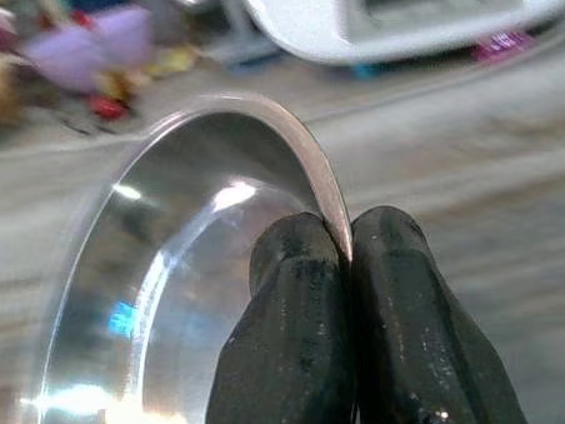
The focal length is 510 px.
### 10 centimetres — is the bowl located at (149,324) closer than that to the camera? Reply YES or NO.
NO

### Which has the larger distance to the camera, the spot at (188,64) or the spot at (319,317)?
The spot at (188,64).

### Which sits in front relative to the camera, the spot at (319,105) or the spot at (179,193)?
The closer one is the spot at (179,193).

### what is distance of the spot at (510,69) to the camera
Depth: 32.3 centimetres.

